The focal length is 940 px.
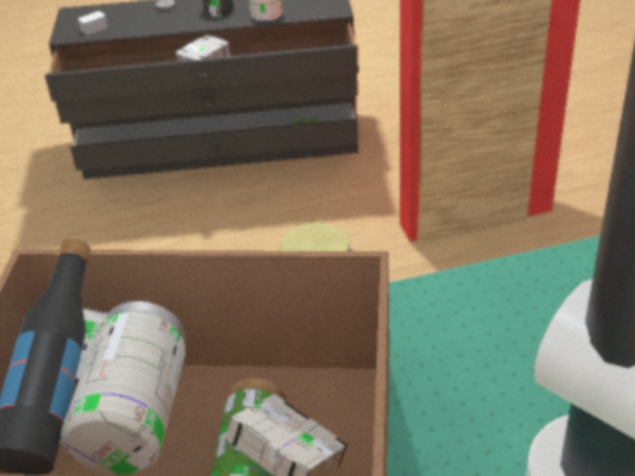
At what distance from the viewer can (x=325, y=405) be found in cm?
102.4

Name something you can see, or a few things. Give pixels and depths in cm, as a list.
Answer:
- box [285, 442]: 86.2 cm
- jar [126, 389]: 80.8 cm
- bottle [42, 372]: 82.4 cm

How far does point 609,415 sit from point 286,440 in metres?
0.287

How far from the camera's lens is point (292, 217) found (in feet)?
8.398

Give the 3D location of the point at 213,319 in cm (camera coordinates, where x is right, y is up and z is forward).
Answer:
(-11.5, -9.1, 103.2)

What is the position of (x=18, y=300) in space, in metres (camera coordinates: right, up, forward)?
(-0.318, -0.067, 0.990)

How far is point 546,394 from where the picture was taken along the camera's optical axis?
1.023 meters

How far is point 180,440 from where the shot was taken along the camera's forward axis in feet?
3.268

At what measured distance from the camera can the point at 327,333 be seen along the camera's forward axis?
3.388 ft

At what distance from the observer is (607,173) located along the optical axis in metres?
2.637

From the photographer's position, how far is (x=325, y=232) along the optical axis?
3.455ft

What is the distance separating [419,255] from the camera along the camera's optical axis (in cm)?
240.4
